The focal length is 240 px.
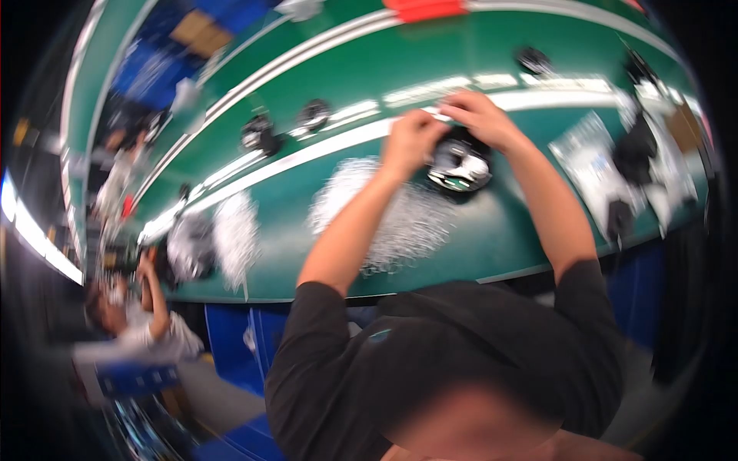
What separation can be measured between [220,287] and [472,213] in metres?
0.766

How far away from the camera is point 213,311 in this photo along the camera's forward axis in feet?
3.121

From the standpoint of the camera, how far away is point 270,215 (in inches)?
24.10

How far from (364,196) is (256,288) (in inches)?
17.68

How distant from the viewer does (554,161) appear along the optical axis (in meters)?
0.355

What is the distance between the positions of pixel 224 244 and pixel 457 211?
0.667 meters

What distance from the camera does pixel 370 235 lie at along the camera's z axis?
1.222ft

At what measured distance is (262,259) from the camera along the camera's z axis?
0.603 m

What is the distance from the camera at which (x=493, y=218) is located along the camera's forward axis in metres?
0.406

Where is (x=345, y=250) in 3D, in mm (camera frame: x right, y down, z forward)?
(-26, 29, 358)

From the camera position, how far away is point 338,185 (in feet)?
1.708

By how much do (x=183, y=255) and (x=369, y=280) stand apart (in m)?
0.694

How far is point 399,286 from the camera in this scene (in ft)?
1.514

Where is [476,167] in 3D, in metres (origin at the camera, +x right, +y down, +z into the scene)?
(0.183, -0.102, 0.338)

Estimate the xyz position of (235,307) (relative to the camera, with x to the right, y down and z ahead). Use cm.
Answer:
(-59.3, 35.0, 94.0)

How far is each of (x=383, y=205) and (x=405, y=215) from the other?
10.6 cm

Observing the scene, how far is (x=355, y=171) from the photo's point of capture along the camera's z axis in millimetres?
515

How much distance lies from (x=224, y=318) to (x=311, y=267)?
891mm
